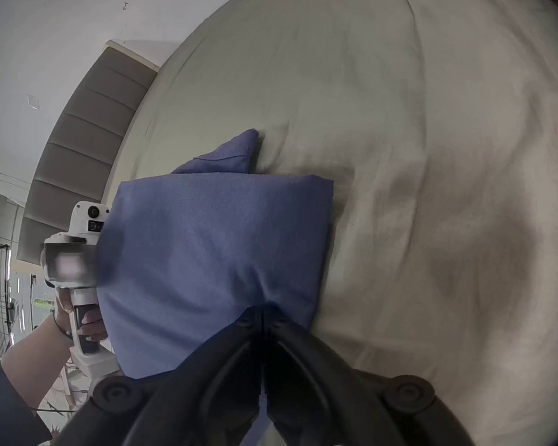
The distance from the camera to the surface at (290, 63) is 14 centimeters.
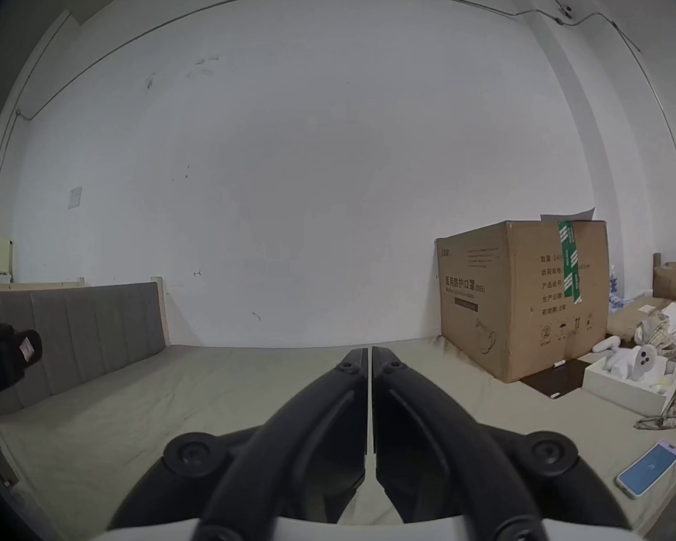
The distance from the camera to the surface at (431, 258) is 121 centimeters.
